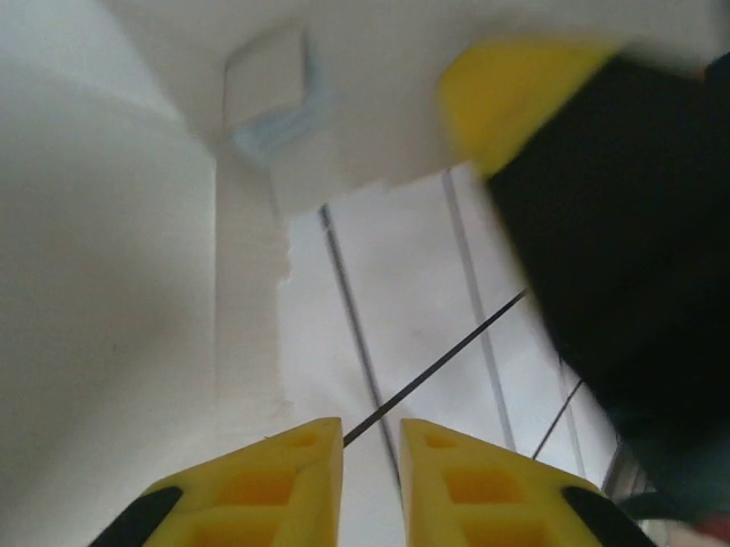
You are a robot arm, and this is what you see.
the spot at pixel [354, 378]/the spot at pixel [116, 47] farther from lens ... spot at pixel [354, 378]
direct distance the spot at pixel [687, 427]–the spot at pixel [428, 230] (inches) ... 7
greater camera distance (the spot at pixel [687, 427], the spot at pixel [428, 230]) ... spot at pixel [428, 230]
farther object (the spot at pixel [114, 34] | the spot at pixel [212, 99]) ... spot at pixel [212, 99]
